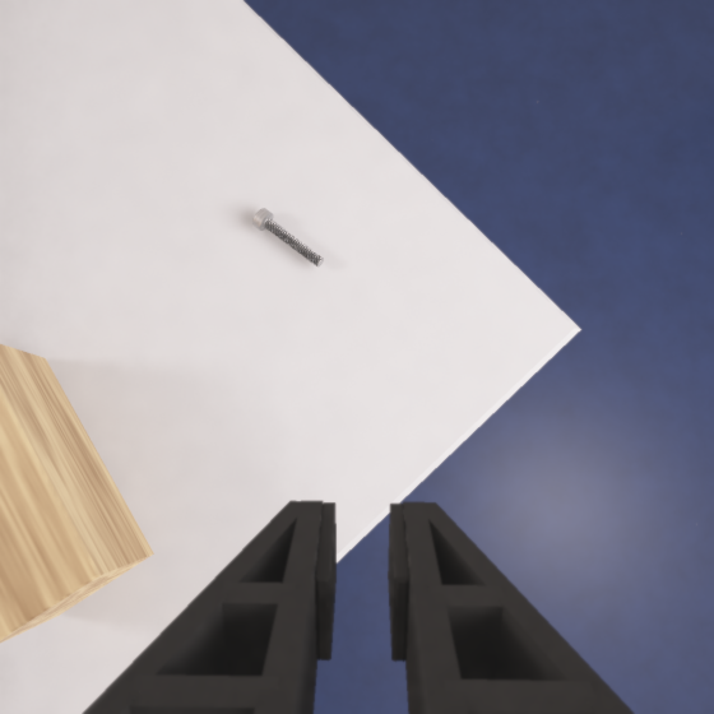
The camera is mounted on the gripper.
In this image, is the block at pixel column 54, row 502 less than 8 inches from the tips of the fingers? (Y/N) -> Y
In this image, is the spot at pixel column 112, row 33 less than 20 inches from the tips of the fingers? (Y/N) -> Y
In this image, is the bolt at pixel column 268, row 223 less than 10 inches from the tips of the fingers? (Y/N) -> Y
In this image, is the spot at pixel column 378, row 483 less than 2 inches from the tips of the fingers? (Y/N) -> N
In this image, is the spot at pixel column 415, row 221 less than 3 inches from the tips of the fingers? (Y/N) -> N
